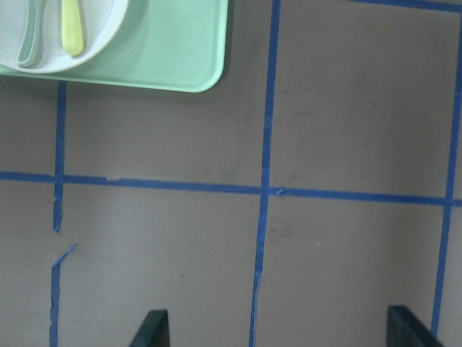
### Would the plate seen at (102, 15) have to move rightward in the picture to reach its centre?
yes

### In a vertically flipped version of this photo, is the plate seen at (102, 15) on the left or right?
left

